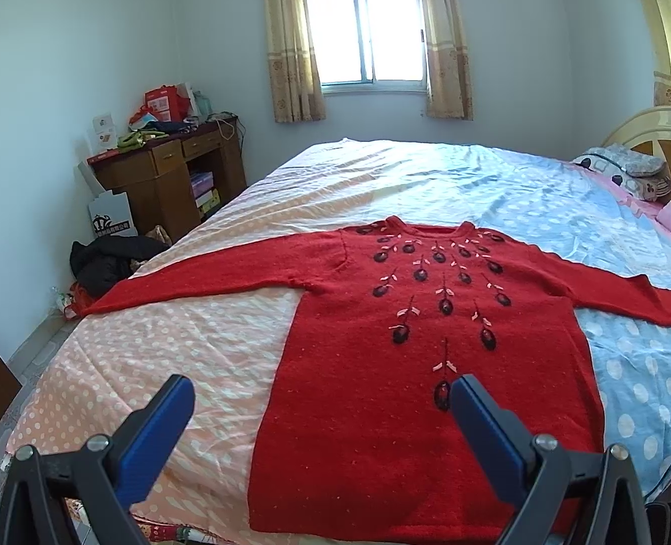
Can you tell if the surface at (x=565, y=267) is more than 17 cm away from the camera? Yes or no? yes
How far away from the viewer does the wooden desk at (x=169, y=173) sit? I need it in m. 1.545 m
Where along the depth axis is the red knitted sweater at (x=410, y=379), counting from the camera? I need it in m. 0.270 m
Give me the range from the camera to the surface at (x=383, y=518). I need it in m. 0.178 m
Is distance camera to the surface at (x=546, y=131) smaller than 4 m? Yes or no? yes
